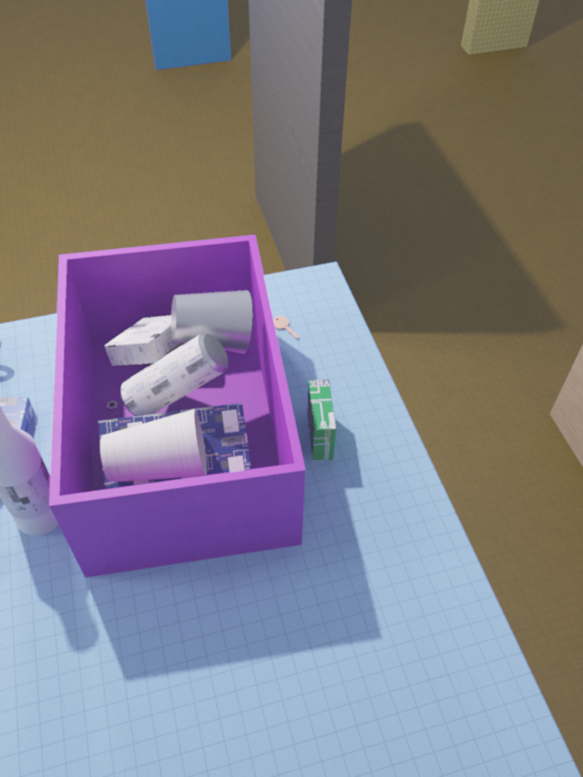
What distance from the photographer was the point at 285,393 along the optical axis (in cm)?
82.5

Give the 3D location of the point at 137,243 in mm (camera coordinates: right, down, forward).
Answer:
(-543, -511, 2593)

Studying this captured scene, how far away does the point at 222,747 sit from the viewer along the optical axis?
752 mm

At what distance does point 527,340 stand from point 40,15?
9.710ft

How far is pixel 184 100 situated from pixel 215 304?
8.516ft

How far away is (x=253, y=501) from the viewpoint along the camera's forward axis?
0.80 meters

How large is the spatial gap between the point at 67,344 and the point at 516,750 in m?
0.67

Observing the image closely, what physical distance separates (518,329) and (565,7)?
2380 millimetres

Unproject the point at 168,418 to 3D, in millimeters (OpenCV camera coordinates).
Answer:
(-141, 34, 837)

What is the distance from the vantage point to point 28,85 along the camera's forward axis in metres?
3.25

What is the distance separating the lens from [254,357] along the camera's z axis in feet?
3.54

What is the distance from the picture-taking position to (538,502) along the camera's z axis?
76.93 inches

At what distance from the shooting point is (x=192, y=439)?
31.93 inches

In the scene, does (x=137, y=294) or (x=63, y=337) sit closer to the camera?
(x=63, y=337)

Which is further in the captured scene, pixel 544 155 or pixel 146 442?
pixel 544 155

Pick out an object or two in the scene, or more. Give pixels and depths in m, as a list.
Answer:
- cup (213, 318): 0.884 m

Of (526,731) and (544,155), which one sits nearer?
(526,731)

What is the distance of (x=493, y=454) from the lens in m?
2.05
